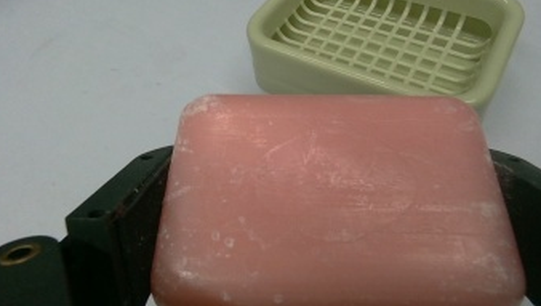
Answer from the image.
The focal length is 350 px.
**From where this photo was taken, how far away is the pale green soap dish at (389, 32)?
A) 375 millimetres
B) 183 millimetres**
B

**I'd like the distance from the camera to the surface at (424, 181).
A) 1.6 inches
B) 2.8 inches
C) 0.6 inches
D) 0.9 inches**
B

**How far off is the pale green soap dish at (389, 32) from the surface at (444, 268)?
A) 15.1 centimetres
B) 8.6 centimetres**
A

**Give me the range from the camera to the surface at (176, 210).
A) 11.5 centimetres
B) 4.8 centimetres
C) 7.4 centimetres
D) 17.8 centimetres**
C

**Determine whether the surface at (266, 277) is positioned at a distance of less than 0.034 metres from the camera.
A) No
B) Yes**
A

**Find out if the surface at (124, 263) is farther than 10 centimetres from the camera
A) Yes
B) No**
B

